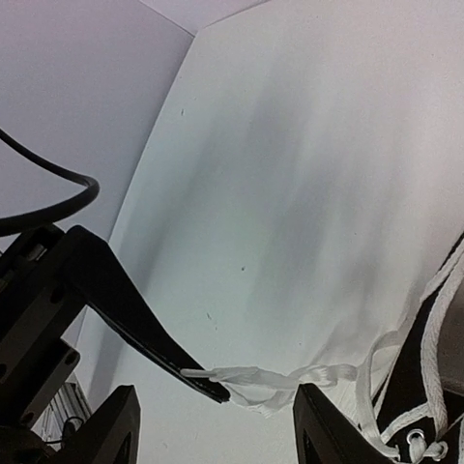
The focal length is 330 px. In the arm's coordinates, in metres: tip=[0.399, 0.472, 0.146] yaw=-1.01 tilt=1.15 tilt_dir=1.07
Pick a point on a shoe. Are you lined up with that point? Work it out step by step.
Shoe: at (451, 403)
Where the gripper would land, going straight down: (384, 378)
Error right in the image ≈ 0.050 m
Error up in the image ≈ -0.017 m
Image right, in the arm's axes = (cos(yaw), sin(yaw)) = (cos(-1.01), sin(-1.01)) = (0.532, -0.847)
Image up, in the arm's axes = (-sin(yaw), cos(yaw)) = (0.847, 0.532)
Move = error right × image right + error up × image up = 0.050 × (0.532, -0.847) + (-0.017) × (0.847, 0.532) = (0.012, -0.051) m
Goal = tip + move = (0.399, 0.472) + (0.012, -0.051) = (0.411, 0.421) m
Length of the move = √(0.012² + (-0.051)²) = 0.052 m
Lined up (within 0.02 m)? 0.052 ≥ 0.02, so no
